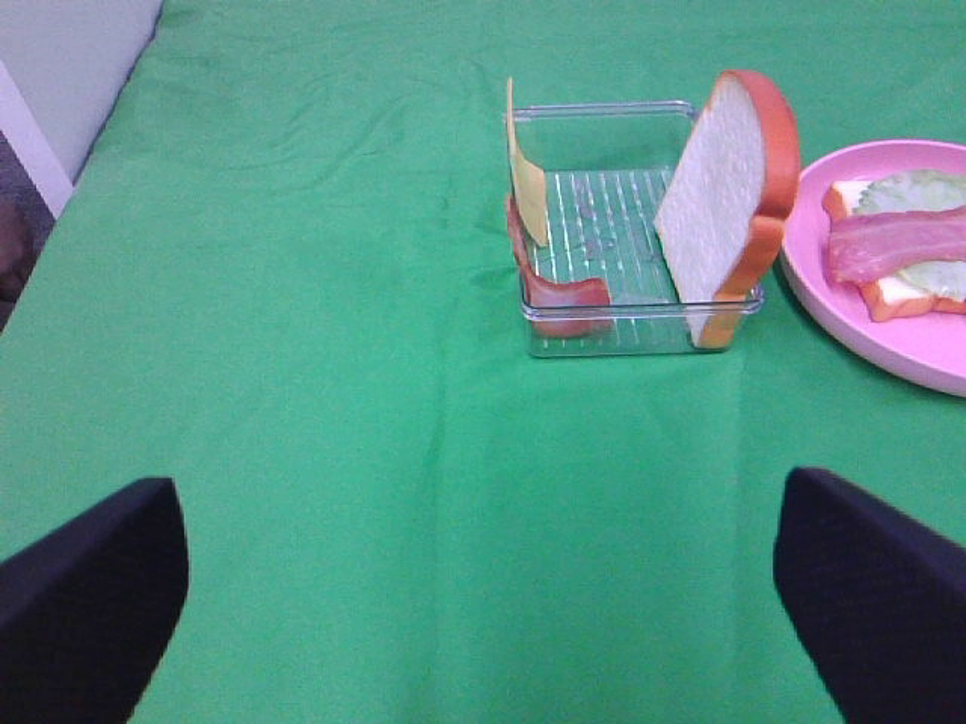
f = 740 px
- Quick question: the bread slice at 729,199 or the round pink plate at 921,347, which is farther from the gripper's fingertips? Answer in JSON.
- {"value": "round pink plate"}
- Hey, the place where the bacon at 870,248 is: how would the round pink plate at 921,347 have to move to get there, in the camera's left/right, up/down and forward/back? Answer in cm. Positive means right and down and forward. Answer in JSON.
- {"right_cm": -2.2, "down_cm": -6.0, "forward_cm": 1.6}
